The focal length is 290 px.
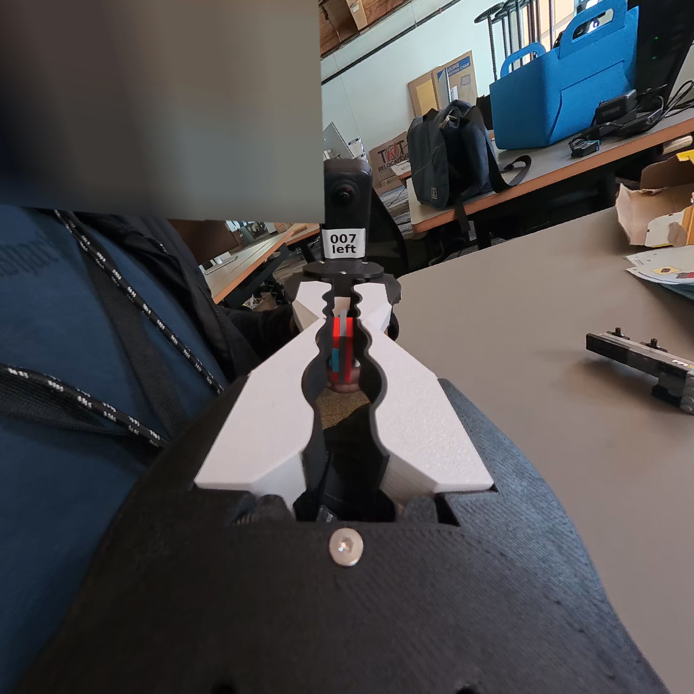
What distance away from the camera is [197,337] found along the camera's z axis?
25.5cm

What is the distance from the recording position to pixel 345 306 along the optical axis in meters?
0.251

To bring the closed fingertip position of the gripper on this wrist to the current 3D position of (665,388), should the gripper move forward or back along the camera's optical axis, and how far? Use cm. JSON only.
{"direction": "forward", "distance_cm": 4.8}

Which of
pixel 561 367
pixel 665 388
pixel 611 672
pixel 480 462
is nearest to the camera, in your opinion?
pixel 611 672

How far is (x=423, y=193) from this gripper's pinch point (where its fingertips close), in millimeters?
1129

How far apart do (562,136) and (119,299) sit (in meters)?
1.438

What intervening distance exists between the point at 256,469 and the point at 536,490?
6.3 cm

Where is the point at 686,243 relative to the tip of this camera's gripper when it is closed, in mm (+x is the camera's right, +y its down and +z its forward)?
(371, -97, 163)

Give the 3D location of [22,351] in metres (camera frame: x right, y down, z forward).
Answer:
(-0.144, 0.002, 0.130)

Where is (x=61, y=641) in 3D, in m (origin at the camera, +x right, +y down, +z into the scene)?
(-0.042, 0.043, 0.043)

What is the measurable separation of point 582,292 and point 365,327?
33.2cm

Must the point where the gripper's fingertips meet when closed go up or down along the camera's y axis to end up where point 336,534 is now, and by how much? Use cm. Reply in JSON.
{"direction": "down", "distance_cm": 4.8}

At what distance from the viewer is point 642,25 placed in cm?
93.2

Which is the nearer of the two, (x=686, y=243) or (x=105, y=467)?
(x=105, y=467)

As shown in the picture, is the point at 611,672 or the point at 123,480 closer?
the point at 611,672

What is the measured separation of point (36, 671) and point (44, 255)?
0.194 metres

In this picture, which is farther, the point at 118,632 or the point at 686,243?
the point at 686,243

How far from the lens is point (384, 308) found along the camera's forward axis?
19.3 cm

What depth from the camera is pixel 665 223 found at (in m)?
0.314

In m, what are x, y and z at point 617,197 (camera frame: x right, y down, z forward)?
(0.373, -0.206, 0.402)

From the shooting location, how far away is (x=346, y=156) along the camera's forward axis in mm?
3373

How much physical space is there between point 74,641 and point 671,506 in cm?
25.4

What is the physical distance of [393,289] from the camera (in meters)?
0.224

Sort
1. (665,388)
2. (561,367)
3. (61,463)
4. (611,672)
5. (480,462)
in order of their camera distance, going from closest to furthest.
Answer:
1. (611,672)
2. (480,462)
3. (61,463)
4. (665,388)
5. (561,367)

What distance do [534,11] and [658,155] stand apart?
590.4 centimetres

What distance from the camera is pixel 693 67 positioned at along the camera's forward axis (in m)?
2.569

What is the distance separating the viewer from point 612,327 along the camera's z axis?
273mm
